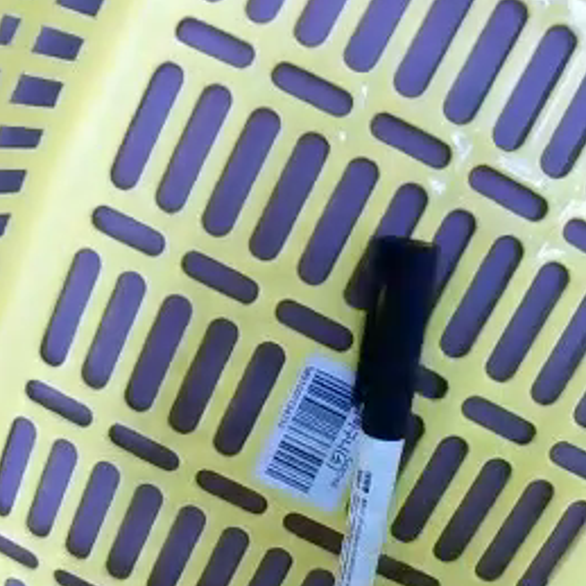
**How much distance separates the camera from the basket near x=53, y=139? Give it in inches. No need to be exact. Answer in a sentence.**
The distance between the lens and the basket near x=53, y=139 is 7 in.

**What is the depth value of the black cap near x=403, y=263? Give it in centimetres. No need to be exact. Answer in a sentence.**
The distance from the camera to the black cap near x=403, y=263 is 19 cm.

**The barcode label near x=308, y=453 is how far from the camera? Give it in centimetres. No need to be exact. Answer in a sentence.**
Looking through the camera, the barcode label near x=308, y=453 is about 22 cm away.

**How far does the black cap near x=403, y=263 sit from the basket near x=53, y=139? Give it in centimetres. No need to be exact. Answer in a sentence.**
Taking depth into account, the basket near x=53, y=139 and the black cap near x=403, y=263 are 9 cm apart.

